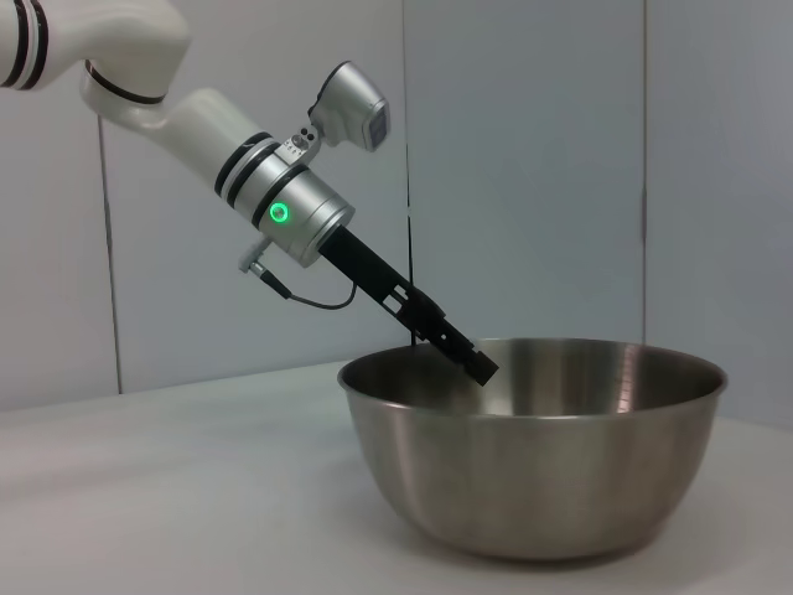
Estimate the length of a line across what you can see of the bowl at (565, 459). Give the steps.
True size ≈ 18.2 cm
Opposite edges: (360, 445), (702, 453)
Size in the image = √((702 - 360)² + (453 - 445)²) = 342 px
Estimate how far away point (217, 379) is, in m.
0.901
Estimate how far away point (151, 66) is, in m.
0.500
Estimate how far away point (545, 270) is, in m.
0.835
